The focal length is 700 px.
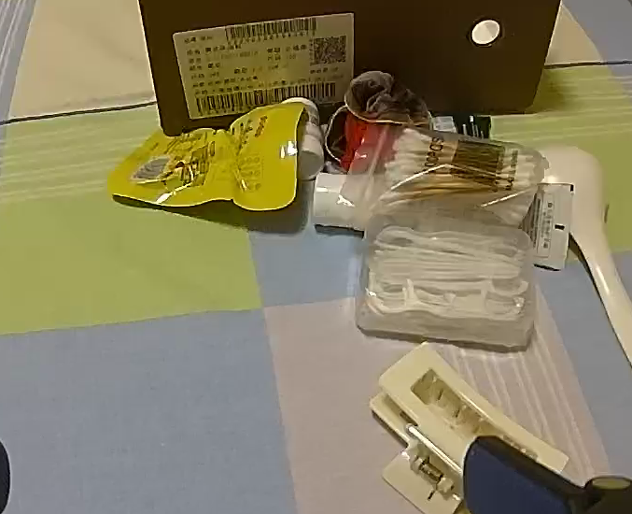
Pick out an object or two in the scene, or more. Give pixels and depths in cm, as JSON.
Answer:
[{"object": "cotton swab bag", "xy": [470, 169], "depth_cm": 34.2}, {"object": "white tube", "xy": [334, 207], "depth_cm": 36.4}, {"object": "white clip", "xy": [437, 426], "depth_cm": 30.1}]

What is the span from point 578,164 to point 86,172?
293mm

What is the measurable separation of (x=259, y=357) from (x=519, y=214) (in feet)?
0.492

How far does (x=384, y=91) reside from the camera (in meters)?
0.397

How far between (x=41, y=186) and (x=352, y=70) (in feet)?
0.661

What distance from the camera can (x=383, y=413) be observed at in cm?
31.2

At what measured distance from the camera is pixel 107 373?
12.81 inches

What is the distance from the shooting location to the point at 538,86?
1.563 feet

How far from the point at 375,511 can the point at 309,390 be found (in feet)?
0.221

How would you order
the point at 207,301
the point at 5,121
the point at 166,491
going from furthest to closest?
1. the point at 5,121
2. the point at 207,301
3. the point at 166,491

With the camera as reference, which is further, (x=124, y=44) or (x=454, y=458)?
(x=124, y=44)

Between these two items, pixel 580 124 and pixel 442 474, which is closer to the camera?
pixel 442 474

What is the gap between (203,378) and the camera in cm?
32.6

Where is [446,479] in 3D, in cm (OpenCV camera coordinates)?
(5.9, 9.7, 29.2)

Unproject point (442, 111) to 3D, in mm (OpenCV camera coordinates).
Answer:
(84, -95, 448)

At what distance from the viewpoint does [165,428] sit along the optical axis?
0.309 metres

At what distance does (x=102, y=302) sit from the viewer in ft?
1.158

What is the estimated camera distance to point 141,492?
0.941 ft
